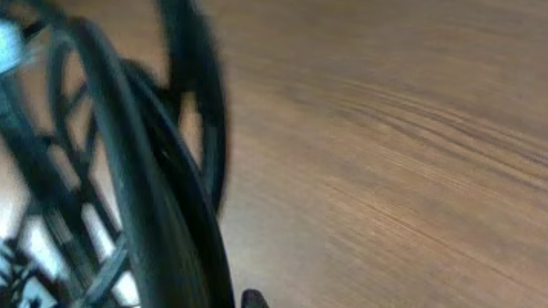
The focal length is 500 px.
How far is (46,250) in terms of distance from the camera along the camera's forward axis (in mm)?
612

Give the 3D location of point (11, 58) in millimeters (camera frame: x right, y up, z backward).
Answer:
(-95, 34, -170)

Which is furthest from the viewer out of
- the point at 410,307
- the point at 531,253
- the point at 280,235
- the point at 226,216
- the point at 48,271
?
the point at 48,271

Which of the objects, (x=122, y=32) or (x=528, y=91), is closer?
(x=528, y=91)

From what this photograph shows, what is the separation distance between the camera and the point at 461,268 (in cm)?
40.1

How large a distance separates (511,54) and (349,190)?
0.177 m

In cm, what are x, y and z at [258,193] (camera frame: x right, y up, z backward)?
(-1.7, -3.9, -50.2)

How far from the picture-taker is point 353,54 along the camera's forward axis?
0.501 meters

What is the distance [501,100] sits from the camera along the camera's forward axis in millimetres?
426

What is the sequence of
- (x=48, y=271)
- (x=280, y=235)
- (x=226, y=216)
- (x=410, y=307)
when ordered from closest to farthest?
(x=410, y=307) → (x=280, y=235) → (x=226, y=216) → (x=48, y=271)

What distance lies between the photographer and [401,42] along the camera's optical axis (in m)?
0.481

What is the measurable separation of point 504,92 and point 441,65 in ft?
0.190

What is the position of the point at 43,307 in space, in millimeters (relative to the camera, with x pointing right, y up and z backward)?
(-259, -173, -543)

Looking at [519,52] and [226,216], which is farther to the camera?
[226,216]

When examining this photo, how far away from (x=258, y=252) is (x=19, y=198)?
1.284ft

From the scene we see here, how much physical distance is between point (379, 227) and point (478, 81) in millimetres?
149

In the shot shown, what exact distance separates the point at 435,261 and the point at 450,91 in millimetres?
146

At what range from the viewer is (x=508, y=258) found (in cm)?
38.9

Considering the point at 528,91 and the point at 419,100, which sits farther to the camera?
the point at 419,100

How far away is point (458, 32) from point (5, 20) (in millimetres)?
397

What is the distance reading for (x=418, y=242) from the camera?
421 millimetres

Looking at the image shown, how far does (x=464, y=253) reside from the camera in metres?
0.403

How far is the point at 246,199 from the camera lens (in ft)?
1.659
